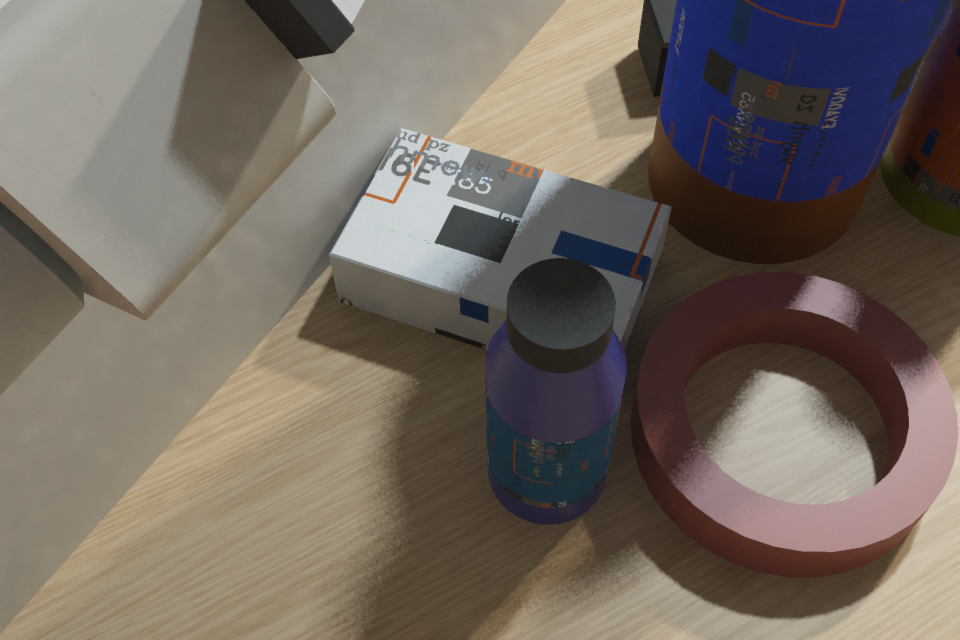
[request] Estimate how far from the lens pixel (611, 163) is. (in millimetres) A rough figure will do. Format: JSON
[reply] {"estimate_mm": 476}
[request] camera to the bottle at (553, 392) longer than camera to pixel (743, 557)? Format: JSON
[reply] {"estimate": false}
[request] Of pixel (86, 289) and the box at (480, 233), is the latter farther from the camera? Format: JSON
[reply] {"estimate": true}
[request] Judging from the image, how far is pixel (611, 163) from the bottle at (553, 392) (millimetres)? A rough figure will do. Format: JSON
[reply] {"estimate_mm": 183}
